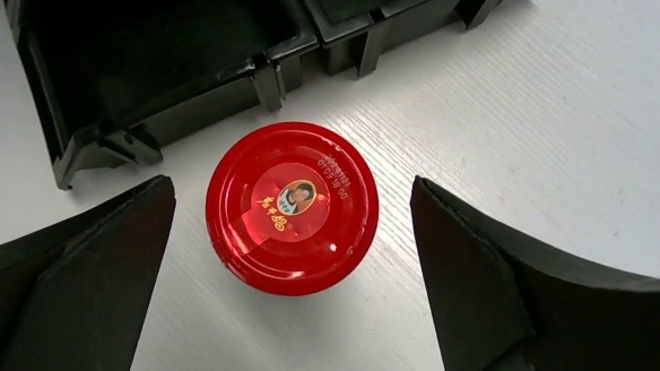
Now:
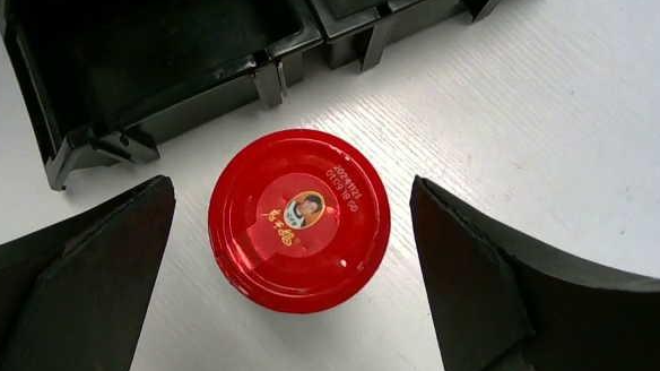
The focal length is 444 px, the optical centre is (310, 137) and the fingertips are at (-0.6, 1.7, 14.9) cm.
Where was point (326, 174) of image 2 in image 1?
[317, 164]
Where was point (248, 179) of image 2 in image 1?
[243, 168]
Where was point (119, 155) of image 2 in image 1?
[123, 155]
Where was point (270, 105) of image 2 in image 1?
[270, 110]
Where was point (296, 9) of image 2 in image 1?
[294, 15]
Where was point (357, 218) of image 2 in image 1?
[347, 205]
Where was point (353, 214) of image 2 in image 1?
[342, 201]
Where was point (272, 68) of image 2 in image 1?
[271, 71]
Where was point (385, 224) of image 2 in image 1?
[374, 211]
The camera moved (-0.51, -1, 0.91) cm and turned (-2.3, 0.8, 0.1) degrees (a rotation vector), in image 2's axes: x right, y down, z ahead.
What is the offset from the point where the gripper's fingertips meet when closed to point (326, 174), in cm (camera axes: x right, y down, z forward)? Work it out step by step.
Same point in image 1: (317, 164)
Lens distortion: small
Without the rotation = (317, 164) rotated by (2.3, -0.8, -0.1) degrees = (311, 146)
Disparity in y = 146 - 174 = -28 px
Pixels from centre = 146 - 137 = 9 px
Depth = (focal length * move down - pixels from centre * move ahead) / disparity = (444 * (-1) - 9 * 0.91) / (-28) = (-444 - 8.19) / (-28) = -452.19 / (-28) = 16.1 cm
Right of the camera = (x - centre x) * depth / focal length = (326 - 310) * 16.1 / 444 = 0.6 cm
Down from the camera = (y - centre y) * depth / focal length = (174 - 137) * 16.1 / 444 = 1.3 cm
From the fingertips = (right, down, depth) - fingertips = (0.6, 1.3, 16.1) - (-0.6, 1.7, 14.9) = (1.2, -0.4, 1.2) cm
Between the fingers? maybe
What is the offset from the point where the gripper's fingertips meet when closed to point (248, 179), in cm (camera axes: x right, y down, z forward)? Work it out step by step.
Same point in image 1: (243, 168)
Lens distortion: small
Without the rotation = (243, 168) rotated by (2.3, -0.8, -0.1) degrees = (237, 150)
Disparity in y = 150 - 179 = -29 px
Pixels from centre = 150 - 137 = 13 px
Depth = (focal length * move down - pixels from centre * move ahead) / disparity = (444 * (-1) - 13 * 0.91) / (-29) = (-444 - 11.83) / (-29) = -455.83 / (-29) = 15.7 cm
Right of the camera = (x - centre x) * depth / focal length = (248 - 310) * 15.7 / 444 = -2.2 cm
Down from the camera = (y - centre y) * depth / focal length = (179 - 137) * 15.7 / 444 = 1.5 cm
From the fingertips = (right, down, depth) - fingertips = (-2.2, 1.5, 15.7) - (-0.6, 1.7, 14.9) = (-1.6, -0.2, 0.8) cm
Between the fingers? maybe
